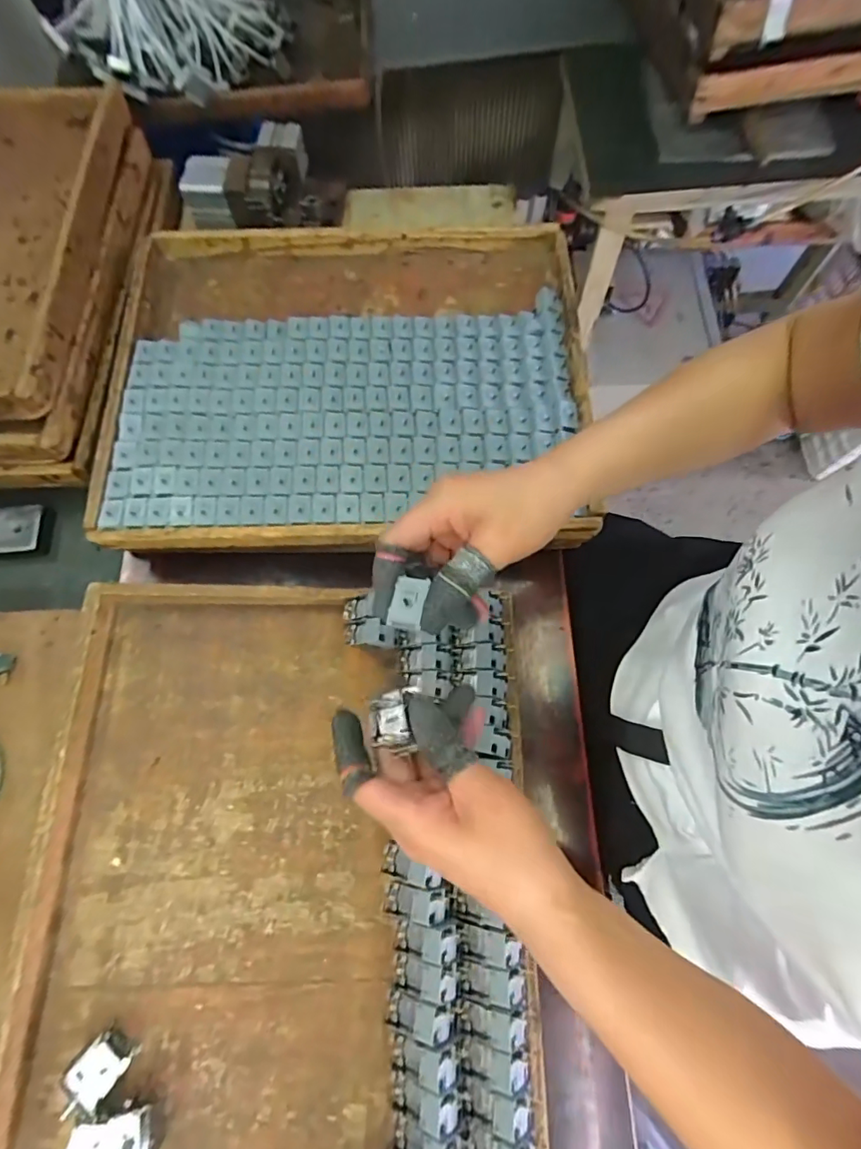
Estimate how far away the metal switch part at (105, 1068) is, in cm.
36.1
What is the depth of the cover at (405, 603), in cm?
30.3
